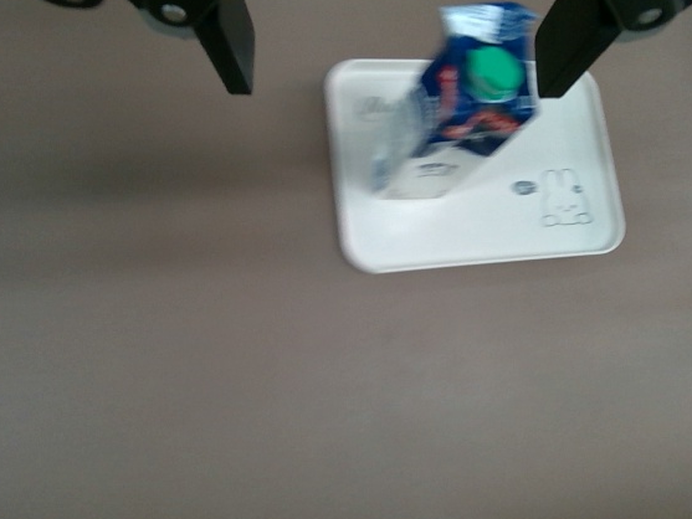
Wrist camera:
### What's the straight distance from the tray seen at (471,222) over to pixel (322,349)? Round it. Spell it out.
Twenty centimetres.

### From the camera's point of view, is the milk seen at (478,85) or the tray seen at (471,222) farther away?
The tray.

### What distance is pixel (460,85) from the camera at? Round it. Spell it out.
Twenty-nine centimetres.

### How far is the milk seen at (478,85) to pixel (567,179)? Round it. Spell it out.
Twenty-eight centimetres.

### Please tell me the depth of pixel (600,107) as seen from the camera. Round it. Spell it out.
Fifty-four centimetres.

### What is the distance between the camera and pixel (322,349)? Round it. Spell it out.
Forty-four centimetres.

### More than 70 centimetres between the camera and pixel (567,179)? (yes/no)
No.

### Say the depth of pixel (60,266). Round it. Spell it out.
Forty-two centimetres.

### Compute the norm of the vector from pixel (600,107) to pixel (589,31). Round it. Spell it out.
Fifty centimetres.

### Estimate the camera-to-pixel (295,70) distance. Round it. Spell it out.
Forty-eight centimetres.

